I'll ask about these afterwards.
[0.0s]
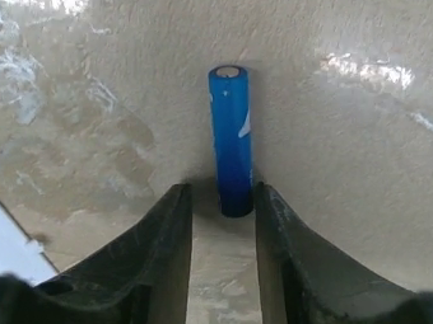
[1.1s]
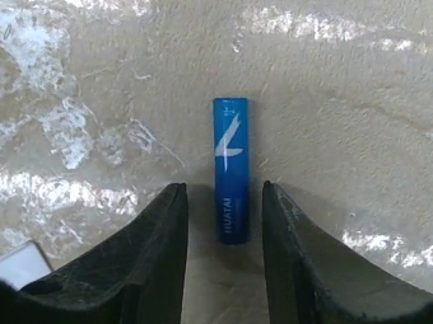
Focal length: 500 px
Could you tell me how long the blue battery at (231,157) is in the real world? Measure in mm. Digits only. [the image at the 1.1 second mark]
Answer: 43
